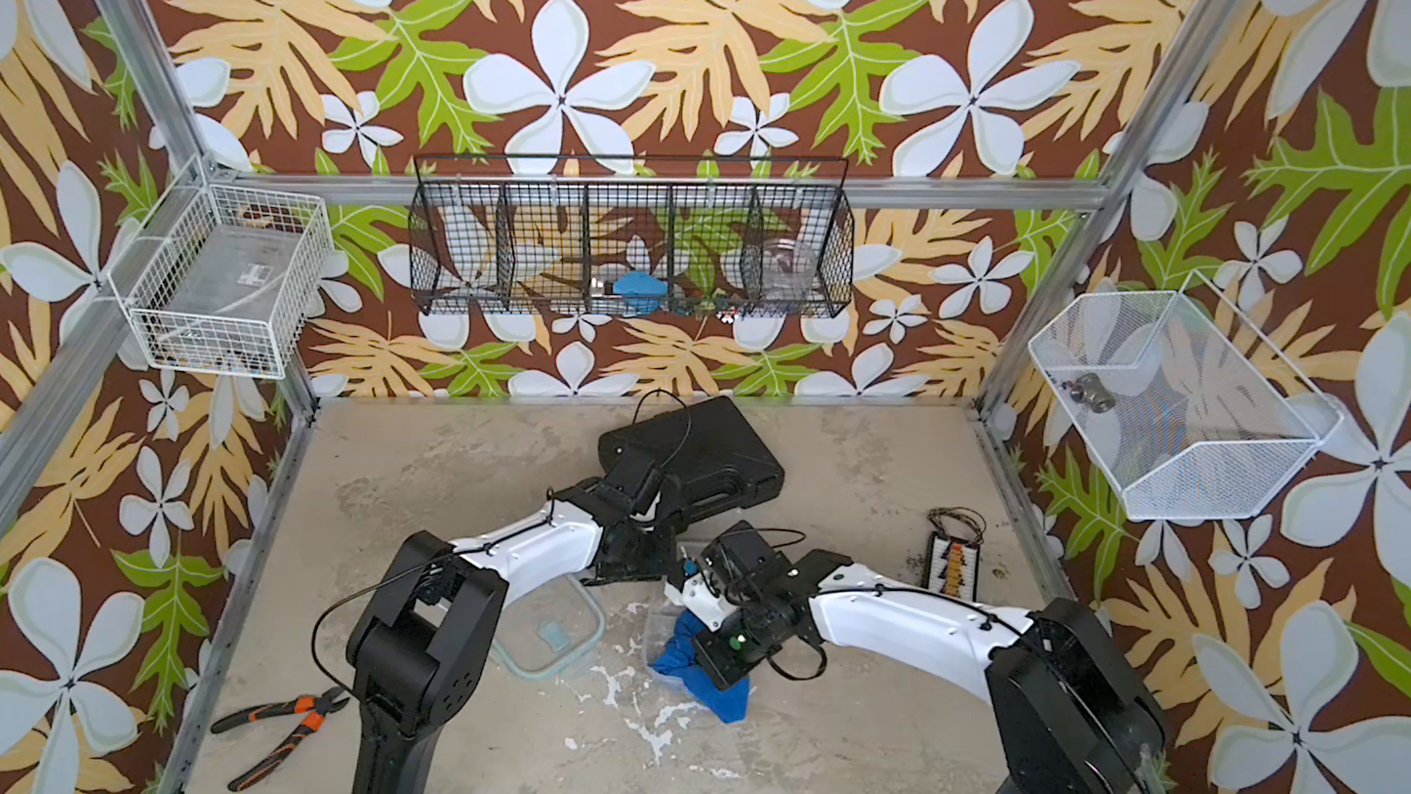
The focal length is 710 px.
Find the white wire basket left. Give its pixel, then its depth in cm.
(231, 278), 87.0 cm
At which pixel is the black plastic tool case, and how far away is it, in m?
(687, 462), 1.061 m
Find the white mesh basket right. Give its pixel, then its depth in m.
(1205, 420), 0.807 m
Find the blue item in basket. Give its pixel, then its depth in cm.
(641, 291), 95.6 cm
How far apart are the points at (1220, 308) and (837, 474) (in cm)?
50.1
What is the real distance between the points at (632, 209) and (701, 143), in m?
0.12
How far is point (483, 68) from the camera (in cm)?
84.6
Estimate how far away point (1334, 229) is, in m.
0.66
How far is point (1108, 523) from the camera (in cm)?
96.9
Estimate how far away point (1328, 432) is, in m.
0.66
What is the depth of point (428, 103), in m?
0.87
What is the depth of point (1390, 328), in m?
0.61
